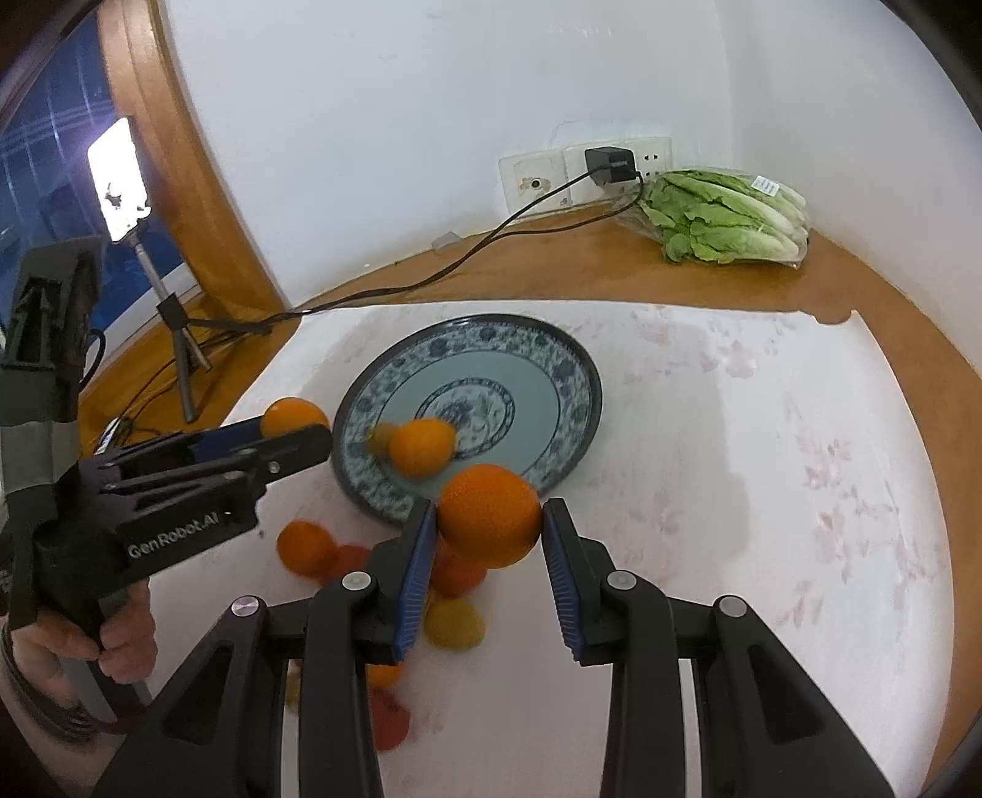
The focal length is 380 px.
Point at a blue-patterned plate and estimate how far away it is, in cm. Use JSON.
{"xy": [516, 386], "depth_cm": 24.9}
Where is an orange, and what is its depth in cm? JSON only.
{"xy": [489, 514], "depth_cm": 11.0}
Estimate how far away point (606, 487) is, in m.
0.193
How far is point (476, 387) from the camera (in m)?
0.256
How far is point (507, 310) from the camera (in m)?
0.324
